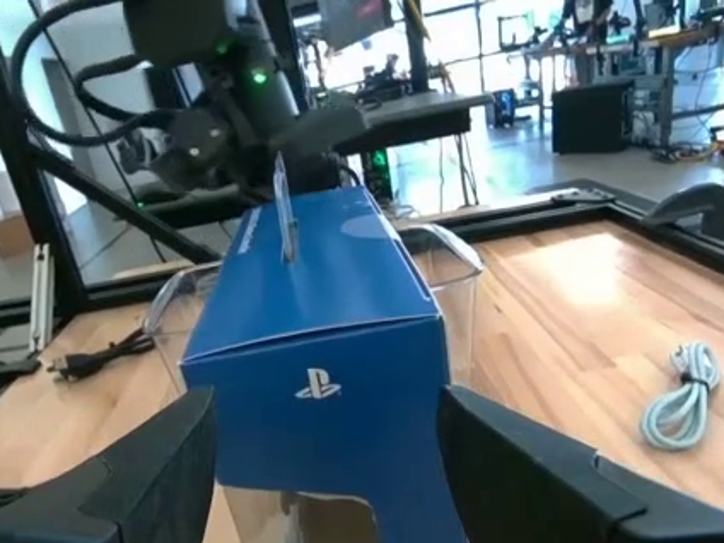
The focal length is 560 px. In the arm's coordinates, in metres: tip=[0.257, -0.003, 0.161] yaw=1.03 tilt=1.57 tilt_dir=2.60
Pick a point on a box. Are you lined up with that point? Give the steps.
Box: at (313, 333)
Spot straight below the gripper: below the image
Gap right in the image ≈ -0.003 m
Gap up in the image ≈ 0.024 m
Image right, in the arm's axes = (cos(yaw), sin(yaw)) = (cos(1.03), sin(1.03)) = (0.515, 0.857)
Image up, in the arm's axes = (-sin(yaw), cos(yaw)) = (-0.857, 0.515)
Move = gap right × image right + gap up × image up = -0.003 × (0.515, 0.857) + 0.024 × (-0.857, 0.515) = (-0.022, 0.010) m
New position = tip + move = (0.257, -0.003) + (-0.022, 0.010) = (0.235, 0.007) m
Distance to move = √((-0.022)² + 0.010²) = 0.024 m
Lined up (within 0.02 m)? 0.024 ≥ 0.02, so no
